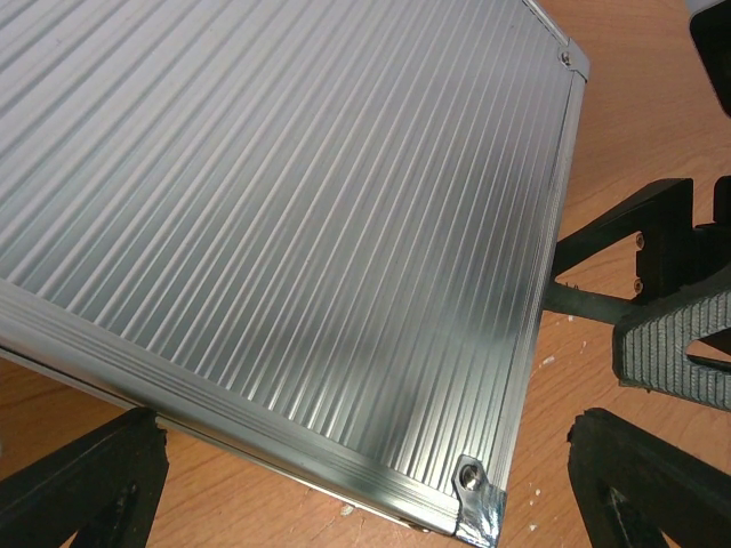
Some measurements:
Q: What's farther from the viewpoint: the point at (x=569, y=428) or the point at (x=431, y=460)?
A: The point at (x=569, y=428)
Q: The point at (x=456, y=118) — depth?
A: 5.6 inches
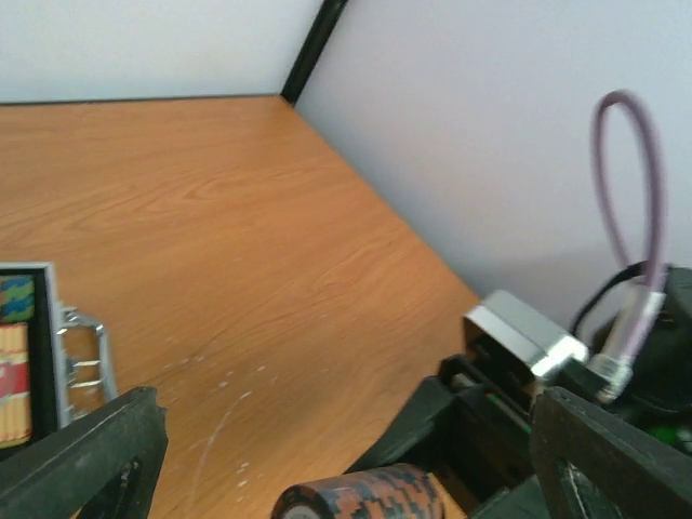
Q: What's farther from the viewpoint: the point at (x=273, y=350) or the point at (x=209, y=388)?
A: The point at (x=273, y=350)
Q: The point at (x=684, y=337) — depth?
A: 7.8 inches
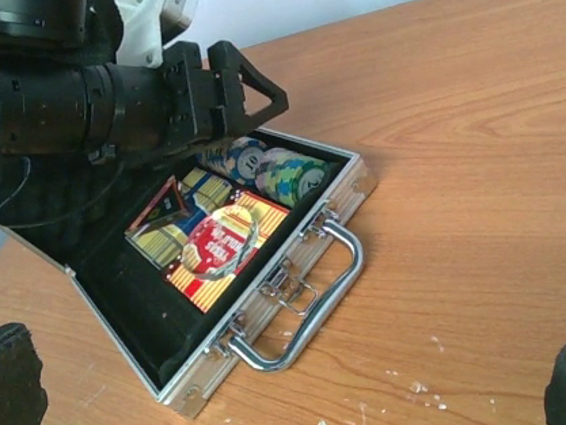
Q: What's farther from the viewpoint: the point at (x=84, y=136) or the point at (x=136, y=52)?
A: The point at (x=136, y=52)
Q: The point at (x=224, y=156) — depth?
A: 17.6 inches
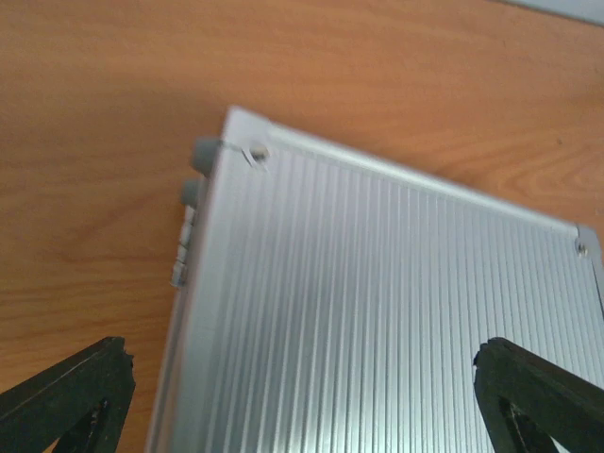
Q: What's farther from the viewpoint: the point at (x=213, y=34) or the point at (x=306, y=252)?
A: The point at (x=213, y=34)
Q: The point at (x=195, y=313) — depth?
A: 4.1 inches
